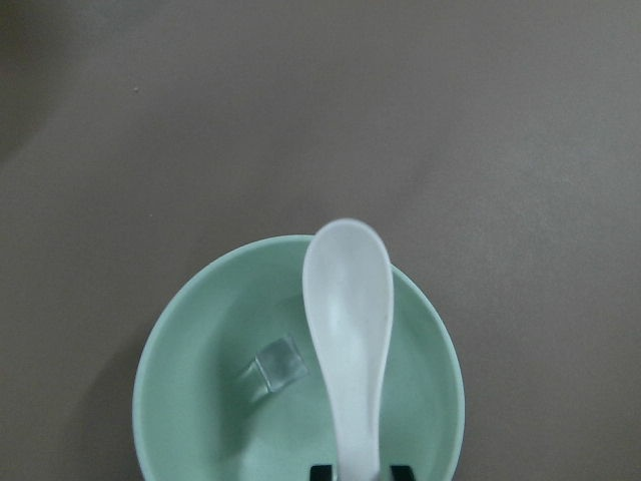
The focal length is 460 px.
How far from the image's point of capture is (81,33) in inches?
11.58

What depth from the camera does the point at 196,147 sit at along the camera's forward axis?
27.9 centimetres

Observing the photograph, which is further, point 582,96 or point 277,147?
point 582,96

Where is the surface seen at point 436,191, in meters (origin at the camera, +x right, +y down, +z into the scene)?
(0.072, -0.030, 0.291)

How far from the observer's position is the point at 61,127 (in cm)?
27.1

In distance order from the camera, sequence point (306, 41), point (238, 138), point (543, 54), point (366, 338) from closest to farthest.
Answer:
point (366, 338) → point (238, 138) → point (306, 41) → point (543, 54)

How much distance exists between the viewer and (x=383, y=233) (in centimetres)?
27.7

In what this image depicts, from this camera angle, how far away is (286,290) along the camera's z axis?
0.776 ft

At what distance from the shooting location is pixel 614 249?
0.29 m

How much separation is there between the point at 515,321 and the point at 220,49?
0.25 meters

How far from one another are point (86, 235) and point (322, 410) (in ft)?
0.52

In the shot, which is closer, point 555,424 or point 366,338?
point 366,338

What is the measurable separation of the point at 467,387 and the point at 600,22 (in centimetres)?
30.5

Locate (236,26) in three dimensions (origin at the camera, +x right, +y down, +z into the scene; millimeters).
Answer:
(-57, -143, 312)

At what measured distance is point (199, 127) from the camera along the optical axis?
284 mm

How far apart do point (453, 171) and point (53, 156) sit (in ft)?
0.79

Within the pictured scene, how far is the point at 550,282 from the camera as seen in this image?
281mm

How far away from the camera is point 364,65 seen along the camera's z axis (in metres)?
0.32

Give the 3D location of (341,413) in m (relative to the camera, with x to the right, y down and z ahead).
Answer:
(0.007, 0.059, 0.158)

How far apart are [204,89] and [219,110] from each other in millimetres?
18

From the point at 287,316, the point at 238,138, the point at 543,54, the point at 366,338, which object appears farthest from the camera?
the point at 543,54

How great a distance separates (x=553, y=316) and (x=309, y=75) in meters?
0.21

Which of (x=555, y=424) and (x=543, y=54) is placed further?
(x=543, y=54)
